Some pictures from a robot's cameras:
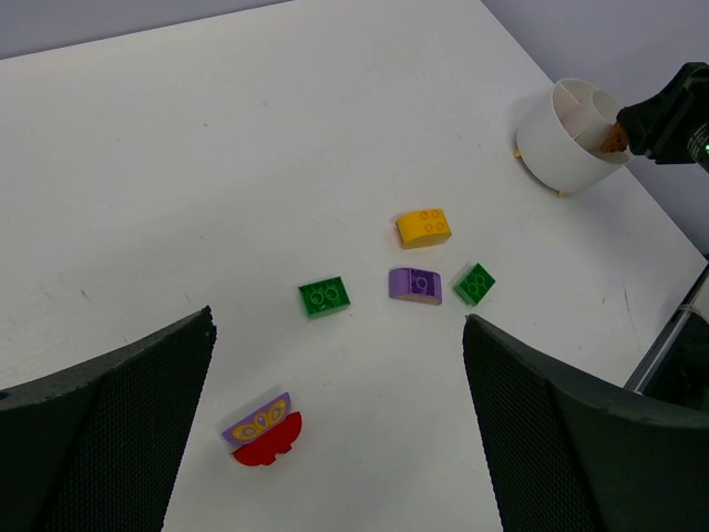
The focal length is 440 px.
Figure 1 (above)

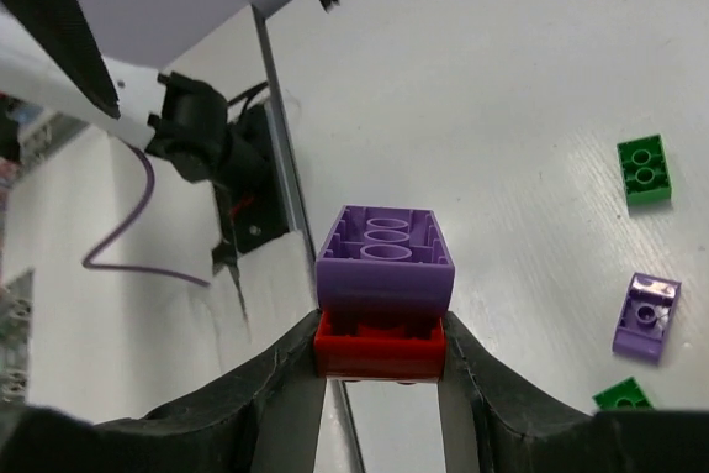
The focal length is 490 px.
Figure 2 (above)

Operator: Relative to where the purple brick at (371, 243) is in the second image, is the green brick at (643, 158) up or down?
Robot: Up
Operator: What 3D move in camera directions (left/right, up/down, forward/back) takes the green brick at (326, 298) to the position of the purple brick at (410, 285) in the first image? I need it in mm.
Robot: Right by 89 millimetres / up by 12 millimetres / forward by 39 millimetres
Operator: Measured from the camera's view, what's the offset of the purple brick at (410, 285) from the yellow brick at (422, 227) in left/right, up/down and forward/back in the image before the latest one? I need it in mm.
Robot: Left by 16 millimetres / down by 64 millimetres / back by 18 millimetres
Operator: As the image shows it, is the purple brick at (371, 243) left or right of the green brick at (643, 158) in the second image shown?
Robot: Left
